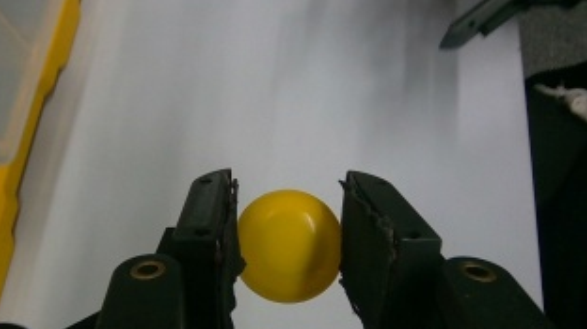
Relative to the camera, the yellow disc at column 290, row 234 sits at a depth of 8.9cm.
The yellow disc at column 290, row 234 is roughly 2.2cm across.
